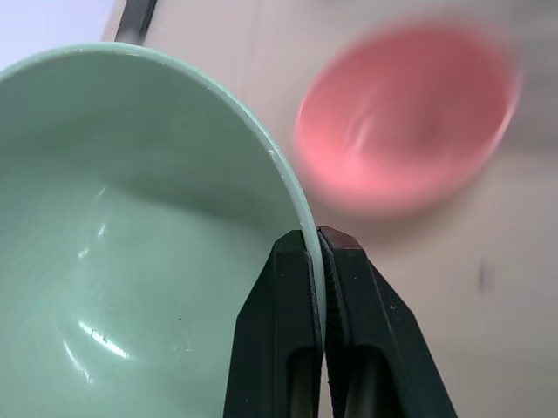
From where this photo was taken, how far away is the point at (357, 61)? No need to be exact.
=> 27 centimeters
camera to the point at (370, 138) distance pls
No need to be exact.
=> 28 centimeters
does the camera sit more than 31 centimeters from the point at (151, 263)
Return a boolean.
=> False
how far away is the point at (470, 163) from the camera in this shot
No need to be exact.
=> 22 centimeters
